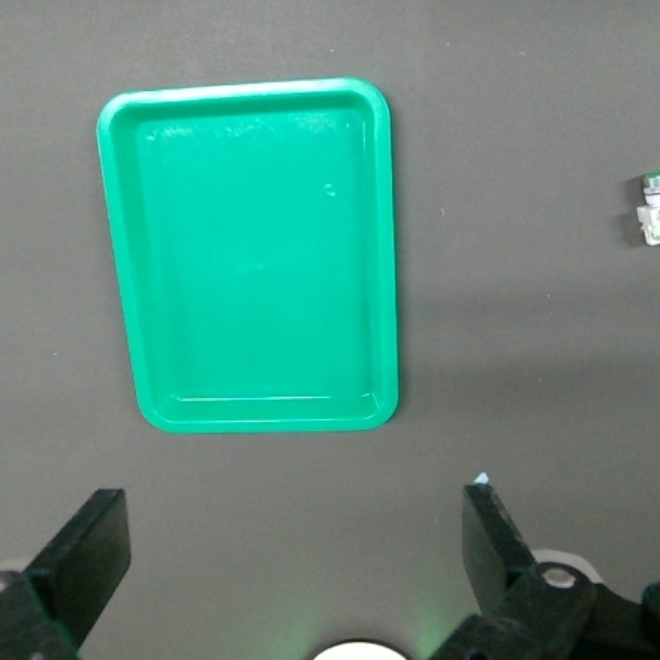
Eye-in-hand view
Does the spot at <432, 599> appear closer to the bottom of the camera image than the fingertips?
Yes.
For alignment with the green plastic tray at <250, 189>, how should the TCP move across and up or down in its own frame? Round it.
Shift it 7 cm left and 14 cm up.
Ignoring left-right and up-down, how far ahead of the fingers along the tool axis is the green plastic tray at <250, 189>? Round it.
Looks like 40 cm.
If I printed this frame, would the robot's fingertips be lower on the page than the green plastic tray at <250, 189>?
Yes.
